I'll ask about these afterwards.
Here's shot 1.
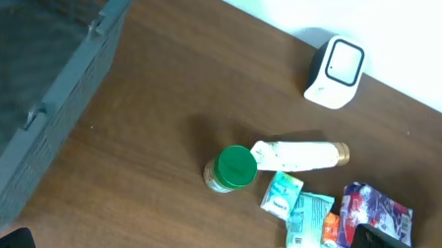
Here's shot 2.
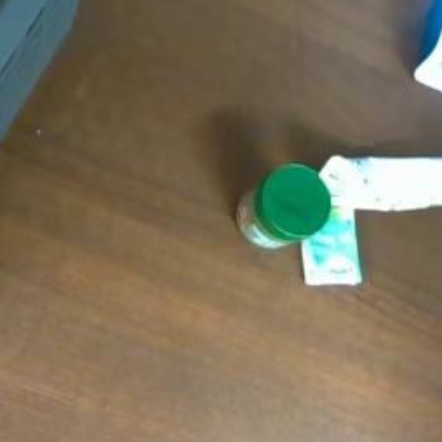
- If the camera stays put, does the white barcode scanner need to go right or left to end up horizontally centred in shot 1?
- left
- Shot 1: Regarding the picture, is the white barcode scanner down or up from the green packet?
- up
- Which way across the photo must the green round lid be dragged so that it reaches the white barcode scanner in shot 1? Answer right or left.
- right
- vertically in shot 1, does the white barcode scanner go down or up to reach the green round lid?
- down
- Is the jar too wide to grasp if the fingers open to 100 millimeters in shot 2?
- no
